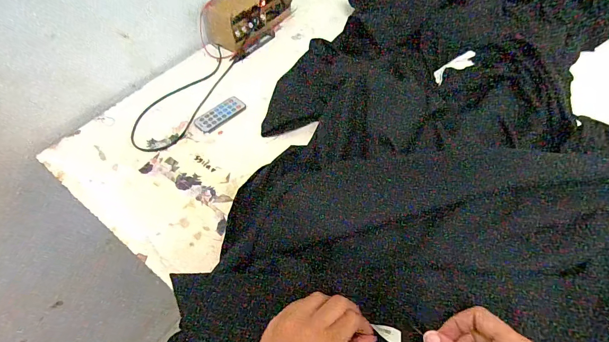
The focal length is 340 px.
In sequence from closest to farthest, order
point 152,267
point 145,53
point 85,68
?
1. point 152,267
2. point 85,68
3. point 145,53

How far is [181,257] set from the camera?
0.424 m

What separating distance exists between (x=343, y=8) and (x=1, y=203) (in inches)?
28.10

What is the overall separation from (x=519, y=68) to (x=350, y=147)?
251 mm

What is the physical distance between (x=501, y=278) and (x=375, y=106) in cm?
25.7

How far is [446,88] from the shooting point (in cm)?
46.2

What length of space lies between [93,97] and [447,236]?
1.918ft

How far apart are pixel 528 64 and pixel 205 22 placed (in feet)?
1.821

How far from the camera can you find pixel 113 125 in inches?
22.34

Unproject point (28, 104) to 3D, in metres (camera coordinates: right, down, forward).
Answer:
(-0.392, -0.096, 0.482)

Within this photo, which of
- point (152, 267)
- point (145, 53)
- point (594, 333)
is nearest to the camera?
point (594, 333)

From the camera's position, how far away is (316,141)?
452 mm

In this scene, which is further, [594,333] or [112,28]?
[112,28]

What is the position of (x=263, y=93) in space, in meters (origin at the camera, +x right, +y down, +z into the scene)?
(-0.072, -0.138, 0.592)

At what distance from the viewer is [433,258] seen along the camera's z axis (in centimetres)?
37.6

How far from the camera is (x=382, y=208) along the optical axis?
0.412 metres

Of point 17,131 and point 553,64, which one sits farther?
point 17,131

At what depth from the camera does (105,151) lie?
53.2 cm

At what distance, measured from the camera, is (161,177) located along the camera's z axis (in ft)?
1.634

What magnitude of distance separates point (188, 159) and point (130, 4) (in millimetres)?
287

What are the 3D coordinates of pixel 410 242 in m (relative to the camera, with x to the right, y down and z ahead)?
(0.123, 0.082, 0.390)

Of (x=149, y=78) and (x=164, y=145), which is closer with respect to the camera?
(x=164, y=145)

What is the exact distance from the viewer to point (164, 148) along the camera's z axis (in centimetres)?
53.2
